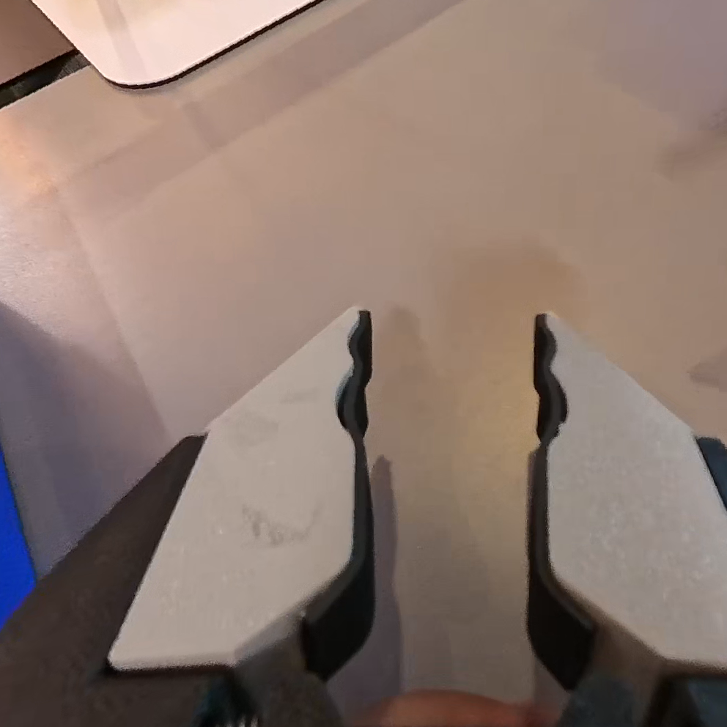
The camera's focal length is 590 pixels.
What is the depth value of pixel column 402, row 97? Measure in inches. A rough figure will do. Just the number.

11

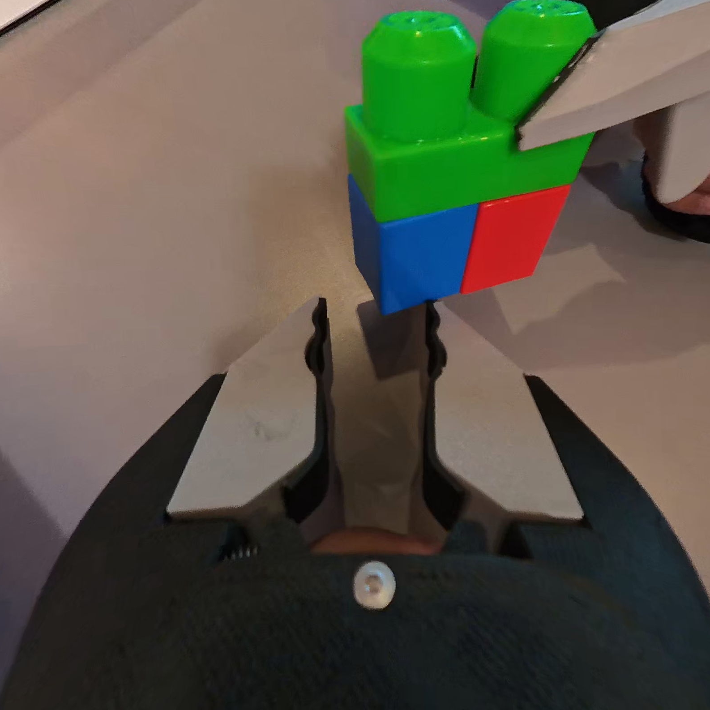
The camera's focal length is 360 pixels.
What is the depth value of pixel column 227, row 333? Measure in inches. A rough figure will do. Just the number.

6

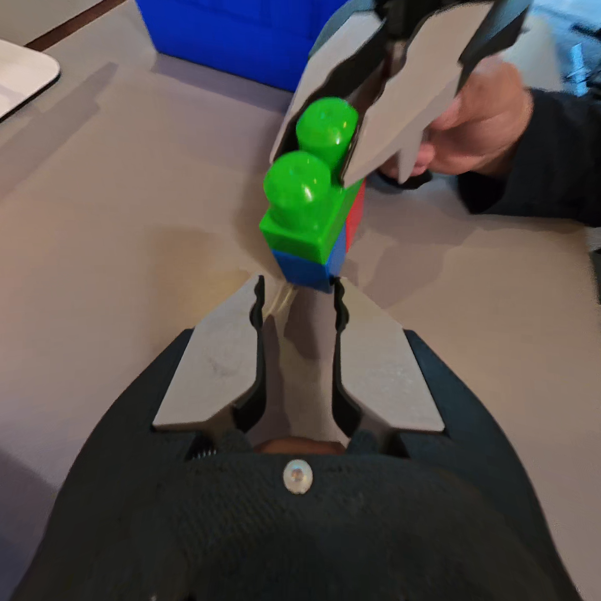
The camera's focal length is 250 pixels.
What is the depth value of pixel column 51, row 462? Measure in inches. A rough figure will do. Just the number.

5

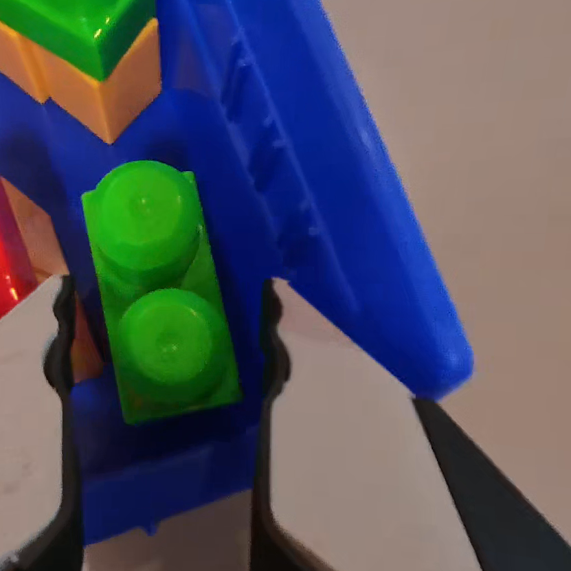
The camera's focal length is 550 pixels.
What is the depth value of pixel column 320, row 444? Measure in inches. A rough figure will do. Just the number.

3

